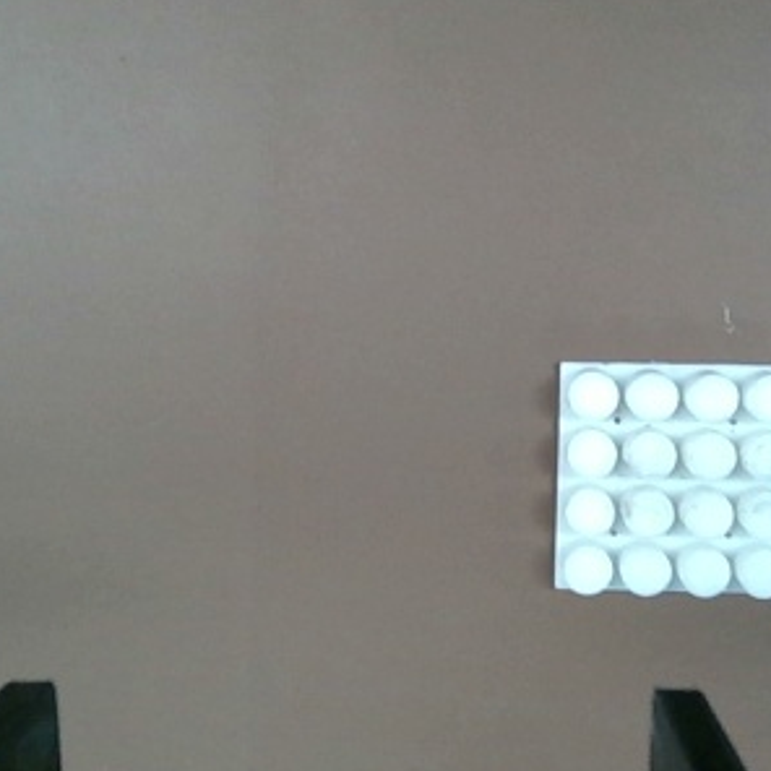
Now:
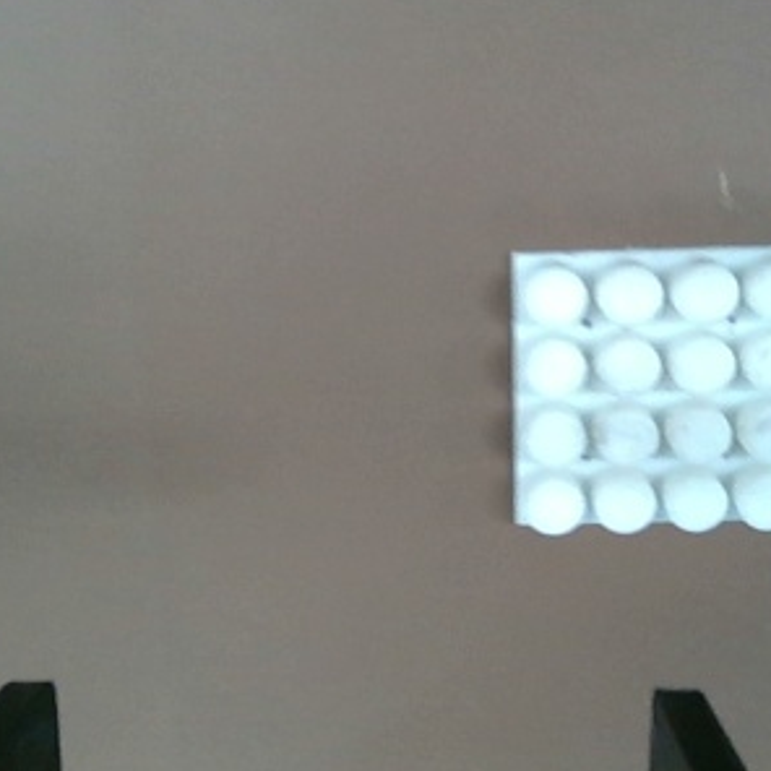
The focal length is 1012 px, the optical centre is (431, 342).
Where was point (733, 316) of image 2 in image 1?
[734, 418]
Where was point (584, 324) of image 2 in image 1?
[615, 420]
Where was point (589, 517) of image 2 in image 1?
[616, 581]
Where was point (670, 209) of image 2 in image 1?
[685, 332]
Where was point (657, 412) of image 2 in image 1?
[673, 495]
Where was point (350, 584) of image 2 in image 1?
[414, 635]
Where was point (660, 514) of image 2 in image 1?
[675, 582]
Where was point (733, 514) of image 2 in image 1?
[735, 584]
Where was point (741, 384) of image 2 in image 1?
[740, 474]
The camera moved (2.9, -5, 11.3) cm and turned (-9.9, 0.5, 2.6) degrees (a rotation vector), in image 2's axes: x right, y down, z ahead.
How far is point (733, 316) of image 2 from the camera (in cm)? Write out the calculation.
Same point in image 1: (734, 418)
Lens distortion: small
Corrected for the turn = (734, 418) rotated by (9.9, -0.5, -2.6) degrees = (724, 229)
Shift in y = 229 − 316 = -87 px
Pixels from centre = 229 − 342 = -113 px
Depth = (focal length × move down − pixels from centre × move ahead) / shift = (1012 × (-5) − (-113) × 11.3) / (-87) = (-5060 − (-1276.9)) / (-87) = -3783.1 / (-87) = 43.5 cm
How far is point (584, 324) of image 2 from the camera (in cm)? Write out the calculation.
Same point in image 1: (615, 420)
Lens distortion: small
Corrected for the turn = (615, 420) rotated by (9.9, -0.5, -2.6) degrees = (606, 237)
Shift in y = 237 − 324 = -87 px
Pixels from centre = 237 − 342 = -105 px
Depth = (focal length × move down − pixels from centre × move ahead) / shift = (1012 × (-5) − (-105) × 11.3) / (-87) = (-5060 − (-1186.5)) / (-87) = -3873.5 / (-87) = 44.5 cm
